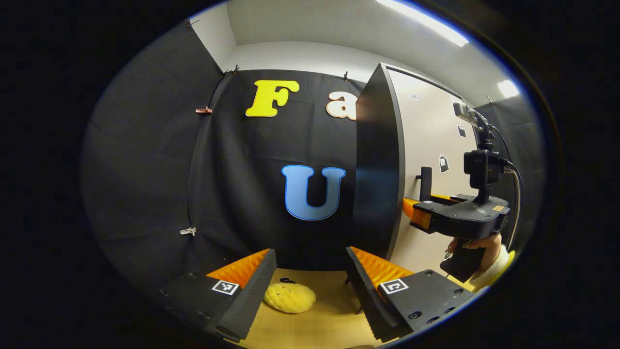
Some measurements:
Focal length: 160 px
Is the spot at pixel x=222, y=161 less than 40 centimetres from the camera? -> no
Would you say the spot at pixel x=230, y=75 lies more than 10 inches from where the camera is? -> yes
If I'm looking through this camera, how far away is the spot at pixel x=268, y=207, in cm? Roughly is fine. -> Estimated at 73 centimetres.
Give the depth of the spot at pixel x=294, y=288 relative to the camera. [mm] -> I'd estimate 443 millimetres.
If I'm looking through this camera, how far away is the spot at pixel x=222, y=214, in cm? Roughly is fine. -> Close to 70 centimetres.
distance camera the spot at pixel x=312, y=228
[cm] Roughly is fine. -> Close to 75 centimetres.
